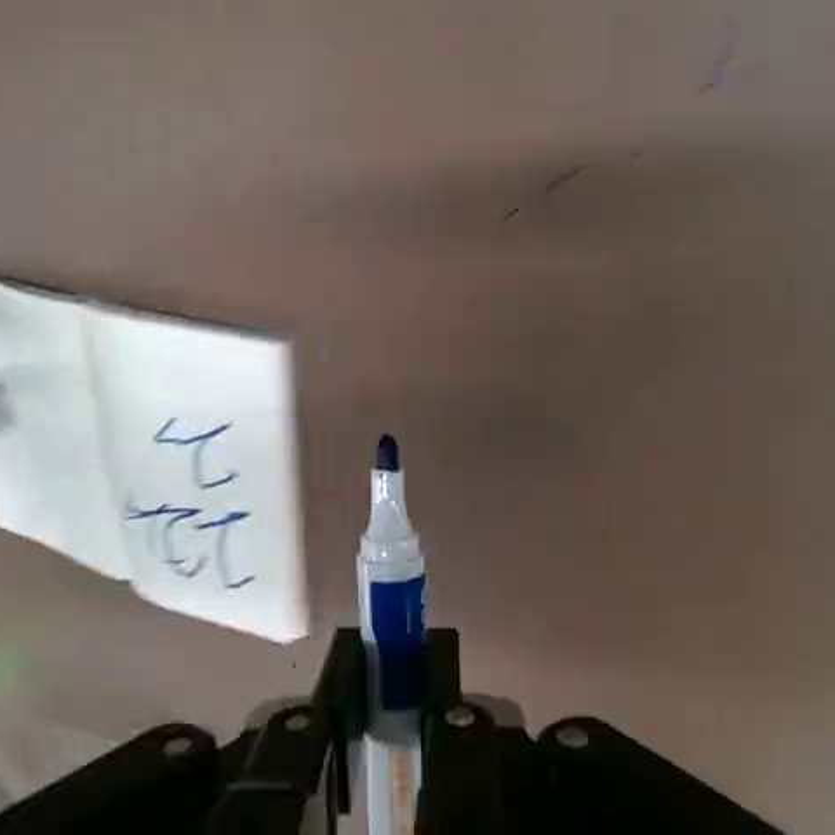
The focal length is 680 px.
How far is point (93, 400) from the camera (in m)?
0.420
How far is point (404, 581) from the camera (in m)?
0.139
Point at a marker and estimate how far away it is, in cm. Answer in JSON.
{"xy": [390, 557], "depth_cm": 13.9}
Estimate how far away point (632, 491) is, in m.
0.314
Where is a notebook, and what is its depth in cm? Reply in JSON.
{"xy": [134, 439], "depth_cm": 41.9}
